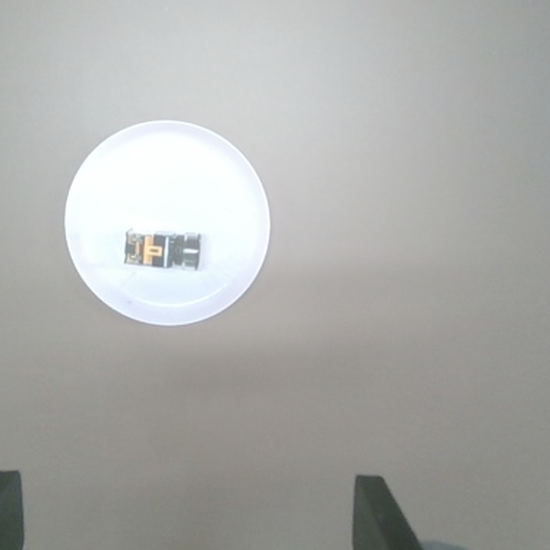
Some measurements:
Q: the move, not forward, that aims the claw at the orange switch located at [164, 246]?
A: Jog 1.8 inches left and 2.0 inches up.
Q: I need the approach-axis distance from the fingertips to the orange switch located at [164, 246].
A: Around 14.1 inches forward.
